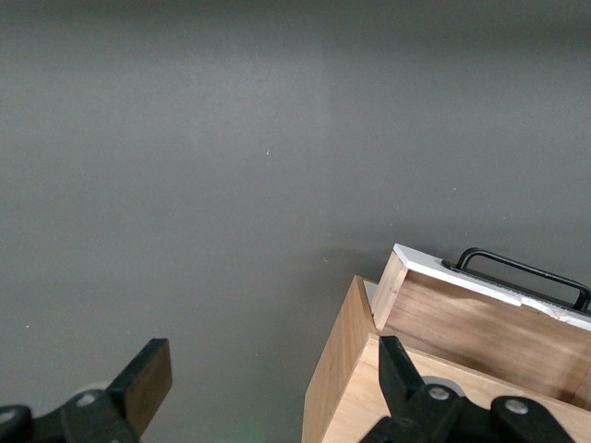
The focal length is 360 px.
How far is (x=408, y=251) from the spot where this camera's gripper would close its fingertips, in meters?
0.34

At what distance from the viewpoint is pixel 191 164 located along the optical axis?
1.951ft

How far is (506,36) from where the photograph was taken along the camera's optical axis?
51.8cm

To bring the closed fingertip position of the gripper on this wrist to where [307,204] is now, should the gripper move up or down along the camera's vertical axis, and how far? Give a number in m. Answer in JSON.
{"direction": "up", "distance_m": 0.097}

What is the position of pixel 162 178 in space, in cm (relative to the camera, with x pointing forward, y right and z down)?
(60.4, -23.1, -7.9)

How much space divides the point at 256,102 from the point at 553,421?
549mm

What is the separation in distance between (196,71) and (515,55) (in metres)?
0.48

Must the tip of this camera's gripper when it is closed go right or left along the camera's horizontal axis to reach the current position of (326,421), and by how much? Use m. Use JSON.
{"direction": "right", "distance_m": 0.047}

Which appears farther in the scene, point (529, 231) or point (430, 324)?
point (529, 231)

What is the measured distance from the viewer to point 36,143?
0.61 meters

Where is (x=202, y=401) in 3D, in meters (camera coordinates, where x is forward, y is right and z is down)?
(0.698, -0.188, 0.345)

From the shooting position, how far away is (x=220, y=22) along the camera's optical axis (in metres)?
0.54

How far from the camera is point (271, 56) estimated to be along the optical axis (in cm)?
54.8

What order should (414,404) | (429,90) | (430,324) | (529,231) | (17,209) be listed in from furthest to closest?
(17,209), (529,231), (429,90), (430,324), (414,404)

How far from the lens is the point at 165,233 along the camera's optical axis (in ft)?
2.05

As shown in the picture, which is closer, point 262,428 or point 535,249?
point 535,249

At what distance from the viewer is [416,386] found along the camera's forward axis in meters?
0.11

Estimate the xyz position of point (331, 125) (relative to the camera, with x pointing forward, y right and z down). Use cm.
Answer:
(56.4, 5.3, -15.7)

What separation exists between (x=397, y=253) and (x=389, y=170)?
0.17 meters

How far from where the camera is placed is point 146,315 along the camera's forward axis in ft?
2.18

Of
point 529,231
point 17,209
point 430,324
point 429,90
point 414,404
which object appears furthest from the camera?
point 17,209

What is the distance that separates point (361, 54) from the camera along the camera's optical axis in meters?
0.54

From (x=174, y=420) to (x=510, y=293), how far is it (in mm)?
659

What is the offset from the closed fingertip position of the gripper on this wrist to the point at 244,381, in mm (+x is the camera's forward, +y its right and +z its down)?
(516, -93, 236)

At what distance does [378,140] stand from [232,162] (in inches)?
9.36

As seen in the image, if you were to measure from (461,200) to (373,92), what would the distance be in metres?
0.22
